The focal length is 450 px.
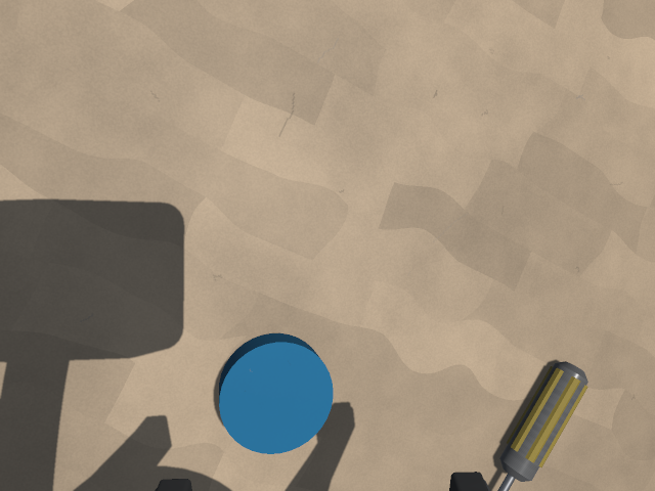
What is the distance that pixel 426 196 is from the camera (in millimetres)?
186

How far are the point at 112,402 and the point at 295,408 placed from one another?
0.217ft

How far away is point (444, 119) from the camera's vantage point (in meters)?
0.186

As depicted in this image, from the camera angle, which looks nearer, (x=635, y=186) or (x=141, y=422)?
(x=141, y=422)

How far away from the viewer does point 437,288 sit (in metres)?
0.191

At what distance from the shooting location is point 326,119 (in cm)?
17.4

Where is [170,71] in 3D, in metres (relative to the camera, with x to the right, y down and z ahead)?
(-0.056, -0.062, 0.159)

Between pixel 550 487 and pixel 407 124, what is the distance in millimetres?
183

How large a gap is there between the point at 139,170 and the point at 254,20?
6.9cm

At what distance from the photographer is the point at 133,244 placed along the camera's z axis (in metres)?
0.160

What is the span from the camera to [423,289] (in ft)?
0.620

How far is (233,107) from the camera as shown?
0.165 metres

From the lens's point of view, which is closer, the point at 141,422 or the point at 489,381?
the point at 141,422

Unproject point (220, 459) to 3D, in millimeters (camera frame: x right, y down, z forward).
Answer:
(-41, 83, 172)

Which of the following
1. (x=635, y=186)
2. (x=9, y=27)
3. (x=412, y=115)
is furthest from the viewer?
(x=635, y=186)

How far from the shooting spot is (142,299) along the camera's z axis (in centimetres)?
16.2

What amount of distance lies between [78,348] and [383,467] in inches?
5.12
